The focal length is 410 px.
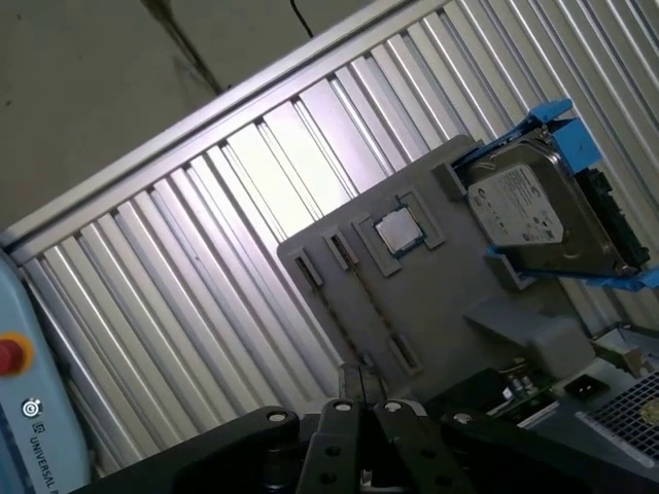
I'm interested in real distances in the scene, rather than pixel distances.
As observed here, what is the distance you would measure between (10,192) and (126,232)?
0.990m

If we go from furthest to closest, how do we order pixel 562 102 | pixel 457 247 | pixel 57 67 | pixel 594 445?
1. pixel 57 67
2. pixel 457 247
3. pixel 594 445
4. pixel 562 102

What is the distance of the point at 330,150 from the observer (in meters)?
0.376

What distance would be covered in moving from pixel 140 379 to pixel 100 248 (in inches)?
5.02

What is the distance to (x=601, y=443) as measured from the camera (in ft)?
0.877

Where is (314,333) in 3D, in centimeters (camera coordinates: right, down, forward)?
(-1.5, 7.6, 37.8)

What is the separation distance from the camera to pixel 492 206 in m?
0.323

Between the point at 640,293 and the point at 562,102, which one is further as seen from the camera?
the point at 640,293

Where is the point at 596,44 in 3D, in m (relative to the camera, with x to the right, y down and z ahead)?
(0.250, -0.195, 0.378)

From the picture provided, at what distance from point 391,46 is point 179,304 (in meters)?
0.310

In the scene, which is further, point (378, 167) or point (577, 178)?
point (378, 167)

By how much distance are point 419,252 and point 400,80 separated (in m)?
0.160

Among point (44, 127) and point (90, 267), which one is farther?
point (44, 127)

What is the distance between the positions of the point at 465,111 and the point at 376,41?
10.5 centimetres

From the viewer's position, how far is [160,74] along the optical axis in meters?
1.080

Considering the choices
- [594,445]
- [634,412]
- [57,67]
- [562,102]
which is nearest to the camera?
[562,102]

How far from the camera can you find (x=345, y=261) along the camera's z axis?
0.349 metres

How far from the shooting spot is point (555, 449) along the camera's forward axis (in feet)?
0.289

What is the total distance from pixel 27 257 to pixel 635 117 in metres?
0.582

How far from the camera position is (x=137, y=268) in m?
0.375

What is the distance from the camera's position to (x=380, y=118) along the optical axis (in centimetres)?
37.6

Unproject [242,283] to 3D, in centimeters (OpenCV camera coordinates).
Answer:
(-8.1, 2.9, 37.7)

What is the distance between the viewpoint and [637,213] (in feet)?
1.250
